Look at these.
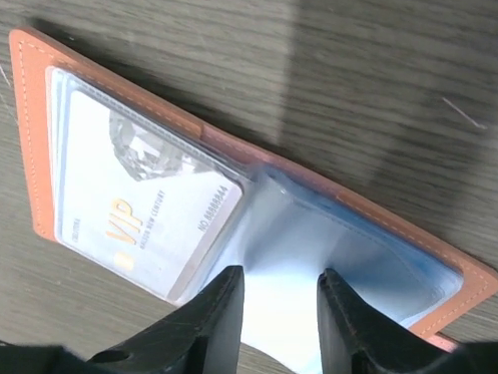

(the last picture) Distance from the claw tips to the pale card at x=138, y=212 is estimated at 52 mm.
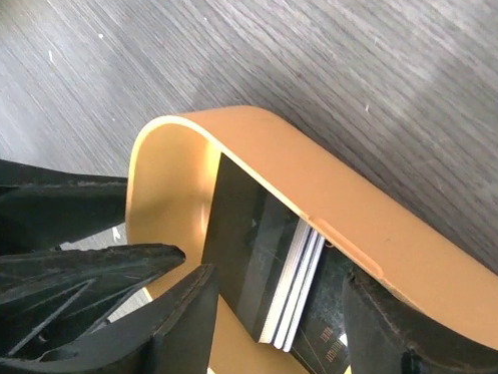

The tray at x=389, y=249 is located 43 mm from the end effector's fingertips.
